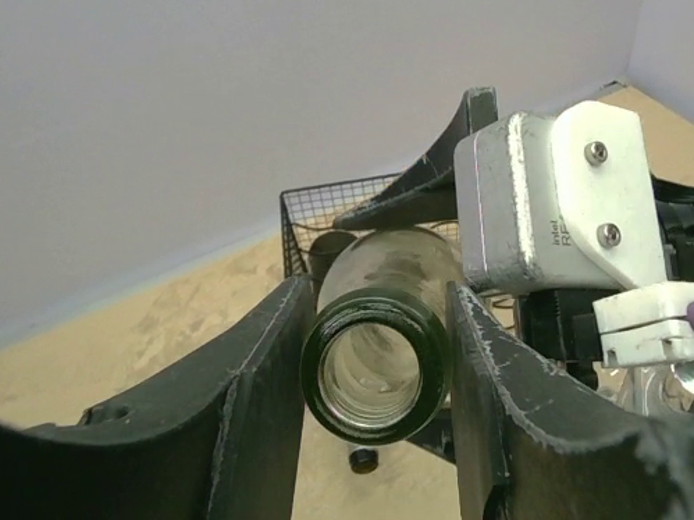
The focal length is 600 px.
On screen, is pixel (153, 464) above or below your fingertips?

below

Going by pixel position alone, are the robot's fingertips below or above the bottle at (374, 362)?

above

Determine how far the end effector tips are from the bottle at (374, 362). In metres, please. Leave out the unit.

0.025

